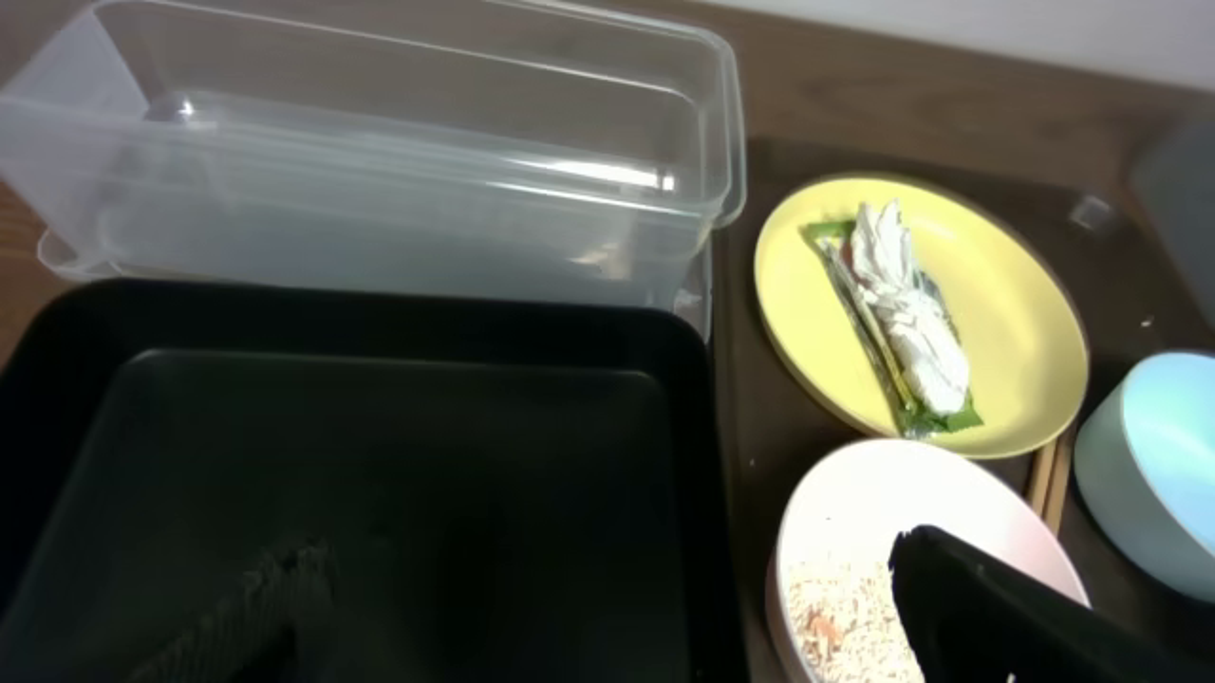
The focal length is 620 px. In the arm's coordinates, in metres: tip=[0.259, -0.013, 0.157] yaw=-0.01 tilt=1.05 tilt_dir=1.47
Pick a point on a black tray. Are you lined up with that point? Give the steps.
Black tray: at (469, 437)
Going straight down, the gripper lands at: (539, 671)
Gap right in the image ~ -0.037 m
Gap up in the image ~ 0.094 m
Image right, in the arm's axes = (cos(yaw), sin(yaw)) = (cos(-0.01), sin(-0.01)) = (1.000, -0.010)
Image up, in the arm's axes = (-sin(yaw), cos(yaw)) = (0.010, 1.000)
Move = gap right * image right + gap up * image up = -0.037 * (1.000, -0.010) + 0.094 * (0.010, 1.000) = (-0.036, 0.094) m
Goal = tip + move = (0.259, -0.013) + (-0.036, 0.094) = (0.223, 0.081) m
Length of the move = sqrt((-0.036)**2 + 0.094**2) = 0.101 m
Lined up (within 0.02 m)? 0.101 >= 0.02, so no
